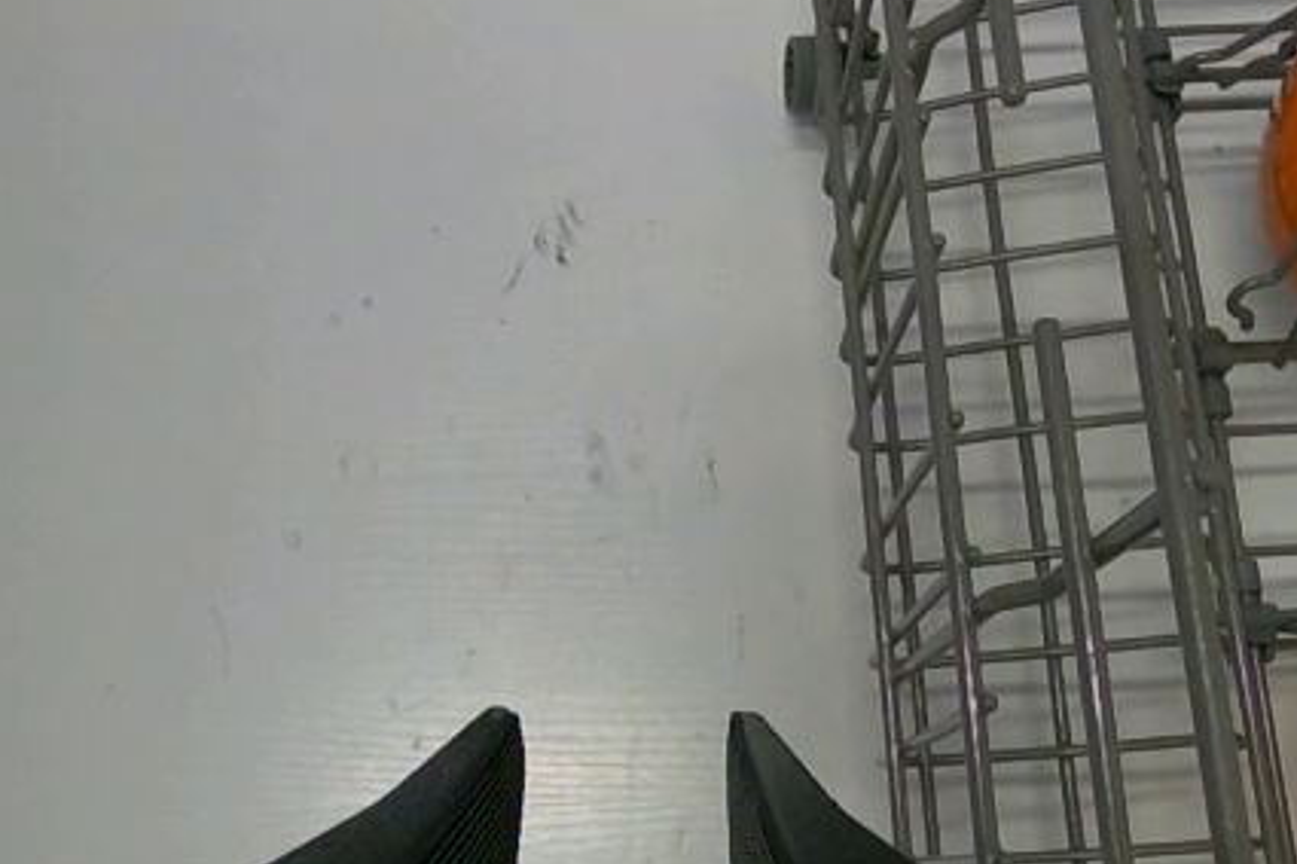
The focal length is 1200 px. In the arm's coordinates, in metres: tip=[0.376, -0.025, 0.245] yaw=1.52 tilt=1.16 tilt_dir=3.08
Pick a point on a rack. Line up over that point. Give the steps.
Rack: at (1197, 587)
Spot straight below the gripper: (648, 859)
Gap right in the picture ~ 0.074 m
Gap up in the picture ~ 0.019 m
Picture right, in the arm's axes = (cos(yaw), sin(yaw)) = (cos(1.52), sin(1.52)) = (0.051, 0.999)
Picture up, in the arm's axes = (-sin(yaw), cos(yaw)) = (-0.999, 0.051)
Move = gap right * picture right + gap up * picture up = 0.074 * (0.051, 0.999) + 0.019 * (-0.999, 0.051) = (-0.015, 0.075) m
Goal = tip + move = (0.376, -0.025) + (-0.015, 0.075) = (0.361, 0.050) m
Distance to move = sqrt((-0.015)**2 + 0.075**2) = 0.076 m
Already lined up (within 0.02 m)? 0.076 >= 0.02, so no
